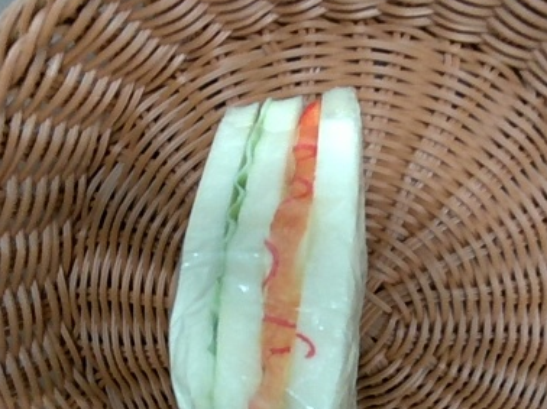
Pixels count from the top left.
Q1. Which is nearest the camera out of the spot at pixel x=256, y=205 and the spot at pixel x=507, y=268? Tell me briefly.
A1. The spot at pixel x=256, y=205 is closer.

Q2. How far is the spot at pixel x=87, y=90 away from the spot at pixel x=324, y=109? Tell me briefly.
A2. Somewhere around 8.3 centimeters.

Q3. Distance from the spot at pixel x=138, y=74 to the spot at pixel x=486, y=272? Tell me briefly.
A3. The distance is about 14.9 centimeters.

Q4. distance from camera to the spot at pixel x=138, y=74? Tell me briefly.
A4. 20.7 centimeters.

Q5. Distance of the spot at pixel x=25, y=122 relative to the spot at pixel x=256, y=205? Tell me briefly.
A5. approx 8.8 centimeters

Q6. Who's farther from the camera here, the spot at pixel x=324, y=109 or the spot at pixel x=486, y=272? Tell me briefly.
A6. The more distant is the spot at pixel x=486, y=272.

